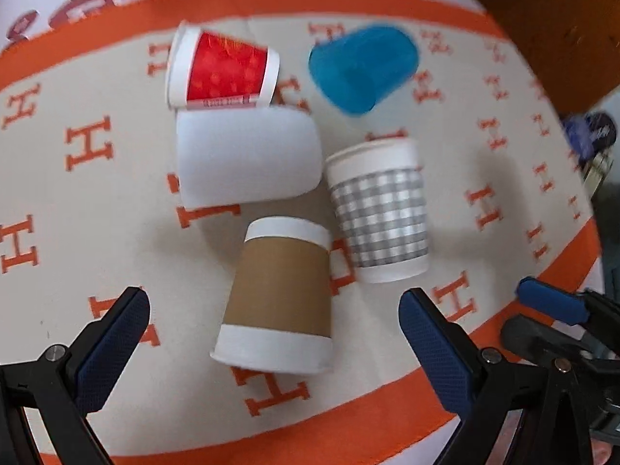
Which way the grey checked paper cup at (375, 181) moves to reach the brown paper cup at (276, 326), left or right in the image: left.
Carrying the white plastic cup at (233, 154) to the grey checked paper cup at (375, 181) means a horizontal move to the right in the frame.
For the brown paper cup at (276, 326) versus the white plastic cup at (233, 154) in the camera frame, the vertical direction is down.
Vertical direction in the photo, the red paper cup at (211, 69) to the grey checked paper cup at (375, 181): down.
